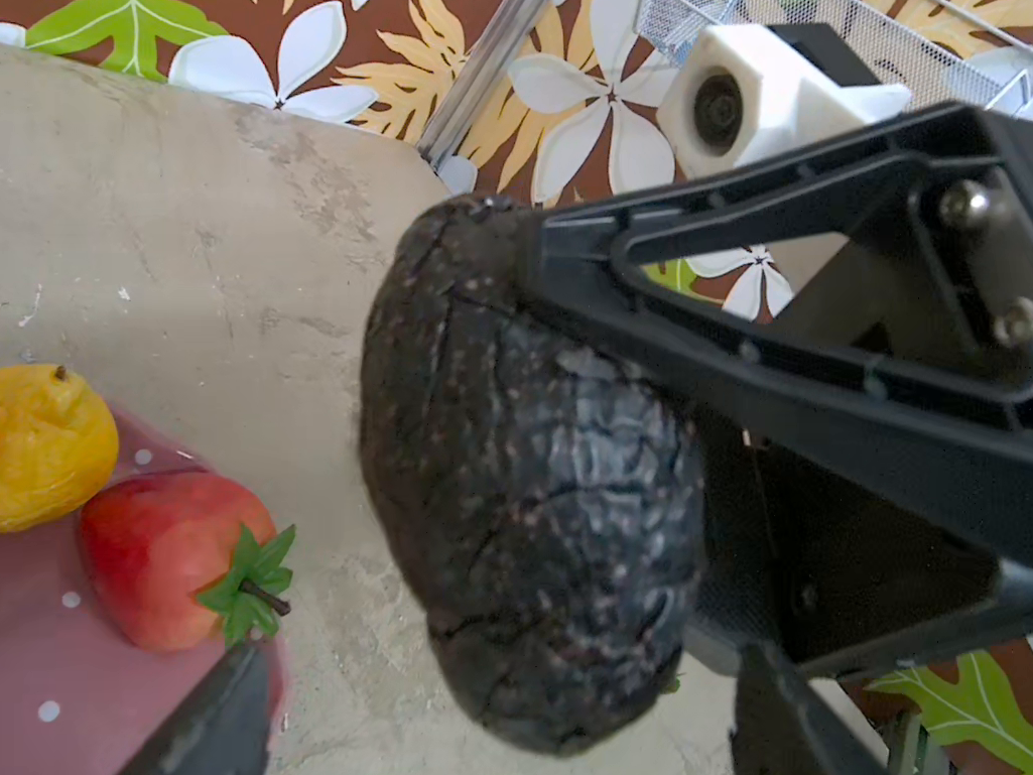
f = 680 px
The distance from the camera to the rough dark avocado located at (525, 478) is 8.6 centimetres.
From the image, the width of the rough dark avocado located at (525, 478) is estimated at 4.6 centimetres.
